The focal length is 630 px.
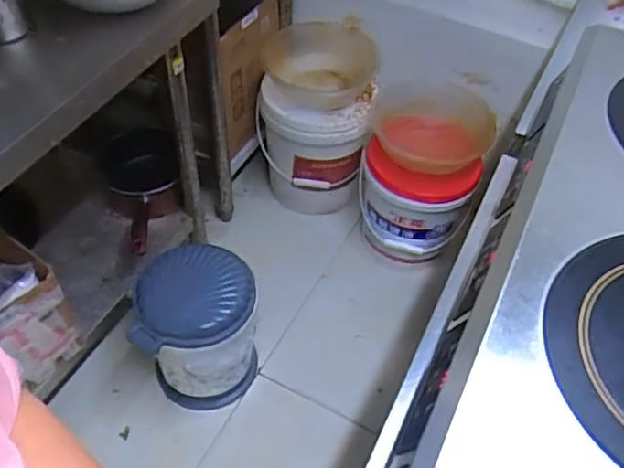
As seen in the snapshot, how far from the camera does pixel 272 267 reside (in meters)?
1.910

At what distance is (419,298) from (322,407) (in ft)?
1.326

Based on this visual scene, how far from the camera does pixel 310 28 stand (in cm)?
175.2

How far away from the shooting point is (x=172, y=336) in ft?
4.054

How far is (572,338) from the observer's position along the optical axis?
1.848ft

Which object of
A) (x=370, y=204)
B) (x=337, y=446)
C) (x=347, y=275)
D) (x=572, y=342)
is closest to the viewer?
(x=572, y=342)

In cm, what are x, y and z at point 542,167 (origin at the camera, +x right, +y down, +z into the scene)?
(25.6, -7.4, 70.0)

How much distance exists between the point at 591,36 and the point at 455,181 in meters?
0.646

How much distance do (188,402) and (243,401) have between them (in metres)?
0.140

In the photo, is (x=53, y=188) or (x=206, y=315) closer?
(x=206, y=315)

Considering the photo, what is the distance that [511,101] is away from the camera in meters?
1.701

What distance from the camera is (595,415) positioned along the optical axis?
530mm

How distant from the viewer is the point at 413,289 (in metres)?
1.758

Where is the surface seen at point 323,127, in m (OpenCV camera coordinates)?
(0.031, -0.284, 1.682)

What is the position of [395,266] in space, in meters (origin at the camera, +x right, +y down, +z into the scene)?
(0.239, 0.093, 1.803)

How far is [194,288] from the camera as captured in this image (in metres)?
1.341

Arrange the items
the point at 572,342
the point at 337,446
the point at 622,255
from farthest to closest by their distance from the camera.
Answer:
the point at 337,446 > the point at 622,255 > the point at 572,342

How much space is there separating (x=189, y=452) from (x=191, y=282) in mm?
442

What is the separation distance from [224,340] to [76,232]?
1.767 ft

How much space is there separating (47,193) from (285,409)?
79.5 cm

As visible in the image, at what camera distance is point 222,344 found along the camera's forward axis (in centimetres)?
124.9

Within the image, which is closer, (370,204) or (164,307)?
(164,307)
